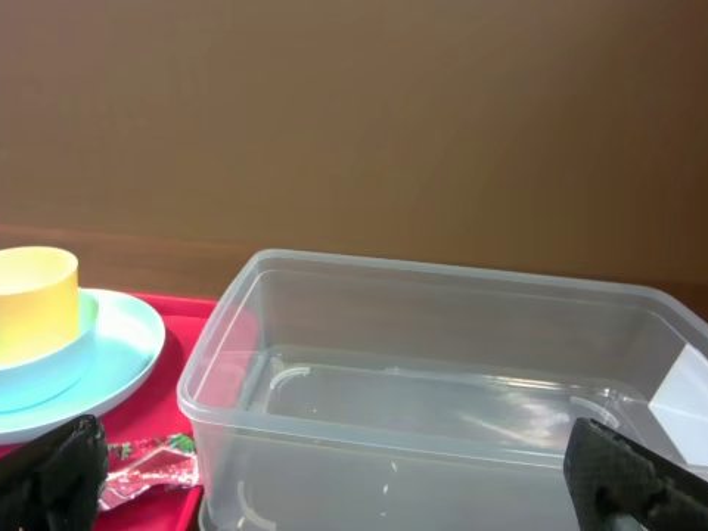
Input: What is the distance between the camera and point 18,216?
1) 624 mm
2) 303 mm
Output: 1
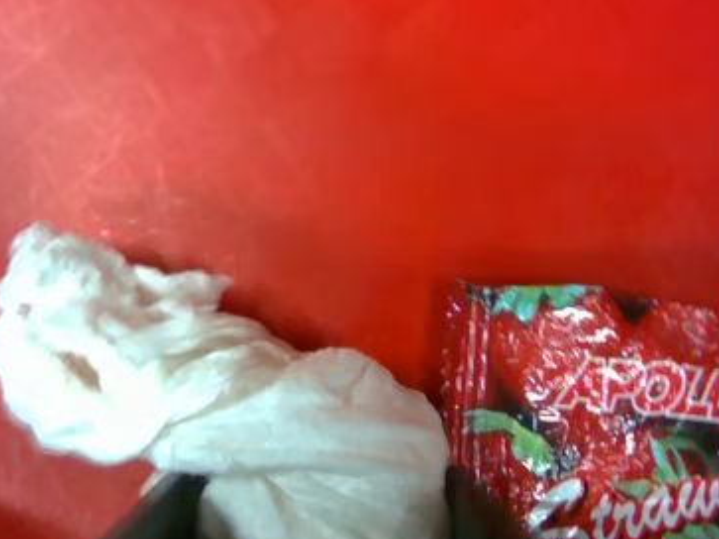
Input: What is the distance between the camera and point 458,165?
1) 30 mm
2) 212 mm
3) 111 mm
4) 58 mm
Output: 3
